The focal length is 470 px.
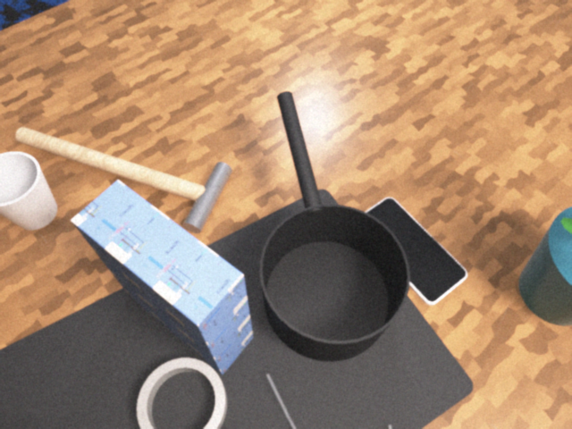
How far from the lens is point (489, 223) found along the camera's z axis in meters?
0.669

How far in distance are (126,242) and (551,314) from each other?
503mm

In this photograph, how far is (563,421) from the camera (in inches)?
21.25

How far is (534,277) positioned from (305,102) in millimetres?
435

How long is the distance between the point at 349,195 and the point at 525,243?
0.256m

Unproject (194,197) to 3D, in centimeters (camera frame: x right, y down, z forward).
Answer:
(-13.0, -2.3, 66.0)

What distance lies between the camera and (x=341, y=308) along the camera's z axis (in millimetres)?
597

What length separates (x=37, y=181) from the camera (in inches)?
23.19

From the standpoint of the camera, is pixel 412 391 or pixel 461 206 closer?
pixel 412 391

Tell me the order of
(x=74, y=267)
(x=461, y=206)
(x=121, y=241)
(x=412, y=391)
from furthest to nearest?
(x=461, y=206) → (x=74, y=267) → (x=412, y=391) → (x=121, y=241)

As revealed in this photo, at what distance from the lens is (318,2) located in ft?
2.990

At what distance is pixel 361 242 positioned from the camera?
61.6 cm

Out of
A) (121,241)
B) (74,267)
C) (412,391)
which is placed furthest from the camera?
(74,267)

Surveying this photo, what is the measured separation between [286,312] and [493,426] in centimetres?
27.3

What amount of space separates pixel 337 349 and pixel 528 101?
56.7 cm

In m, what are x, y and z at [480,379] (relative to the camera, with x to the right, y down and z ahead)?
(0.235, 0.199, 0.561)

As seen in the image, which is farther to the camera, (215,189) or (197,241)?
(215,189)

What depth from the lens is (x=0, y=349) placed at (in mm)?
568

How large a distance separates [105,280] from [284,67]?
467 mm

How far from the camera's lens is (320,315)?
23.32 inches

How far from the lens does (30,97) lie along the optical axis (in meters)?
0.772

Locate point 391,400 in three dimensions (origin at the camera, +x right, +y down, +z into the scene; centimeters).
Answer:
(12.3, 21.9, 54.7)

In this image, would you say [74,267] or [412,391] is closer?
[412,391]
